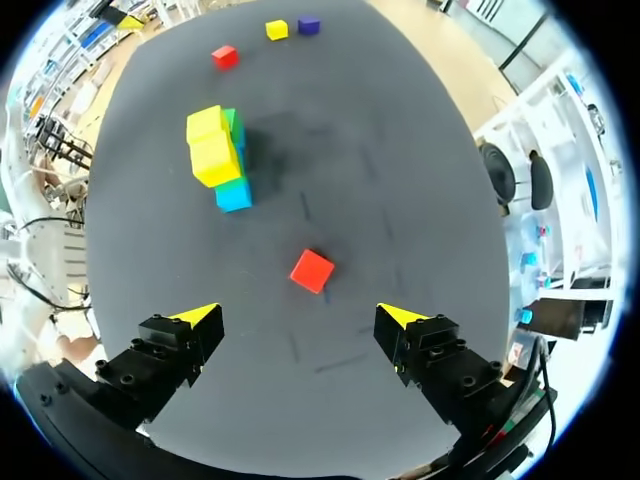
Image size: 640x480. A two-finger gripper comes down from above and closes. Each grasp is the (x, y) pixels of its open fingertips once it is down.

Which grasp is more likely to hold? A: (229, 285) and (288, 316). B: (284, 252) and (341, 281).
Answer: B

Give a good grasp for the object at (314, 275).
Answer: [[288, 257], [334, 282]]

